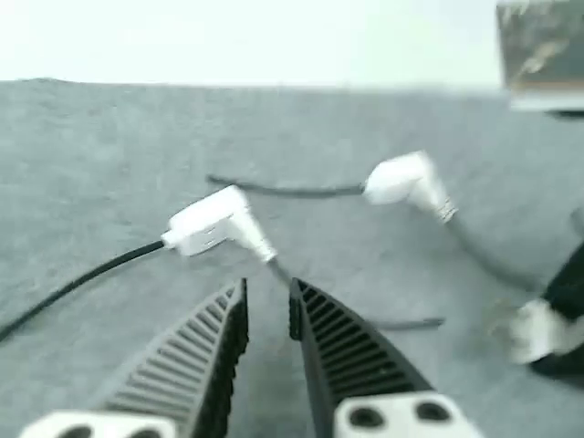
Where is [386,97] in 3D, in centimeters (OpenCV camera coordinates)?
(8.9, -11.3, 37.8)

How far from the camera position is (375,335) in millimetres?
102

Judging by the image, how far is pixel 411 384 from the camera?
85 mm

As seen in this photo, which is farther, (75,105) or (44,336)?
(75,105)

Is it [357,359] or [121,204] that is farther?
[121,204]

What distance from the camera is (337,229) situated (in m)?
0.272

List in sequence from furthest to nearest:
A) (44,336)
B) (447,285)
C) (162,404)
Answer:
(447,285) → (44,336) → (162,404)

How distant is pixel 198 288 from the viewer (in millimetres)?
233

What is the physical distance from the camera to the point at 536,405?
216 millimetres

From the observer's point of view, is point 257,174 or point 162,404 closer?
point 162,404

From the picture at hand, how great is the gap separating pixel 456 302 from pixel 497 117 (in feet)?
0.716

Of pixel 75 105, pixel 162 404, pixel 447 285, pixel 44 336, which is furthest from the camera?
pixel 75 105

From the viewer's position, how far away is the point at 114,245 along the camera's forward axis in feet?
0.795

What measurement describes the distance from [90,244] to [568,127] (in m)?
0.419

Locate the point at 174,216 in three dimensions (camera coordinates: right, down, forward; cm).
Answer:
(-6.9, -0.2, 24.7)

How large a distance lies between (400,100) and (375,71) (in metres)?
0.061

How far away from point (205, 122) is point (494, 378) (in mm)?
260

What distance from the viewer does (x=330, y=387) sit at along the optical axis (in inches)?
3.39

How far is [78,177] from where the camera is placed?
0.892ft

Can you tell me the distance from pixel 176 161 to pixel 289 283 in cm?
12.3

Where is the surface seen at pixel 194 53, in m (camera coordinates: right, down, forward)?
(-0.092, -0.161, 0.398)

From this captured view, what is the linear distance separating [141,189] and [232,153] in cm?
7.0

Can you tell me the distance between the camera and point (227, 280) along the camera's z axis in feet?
0.784
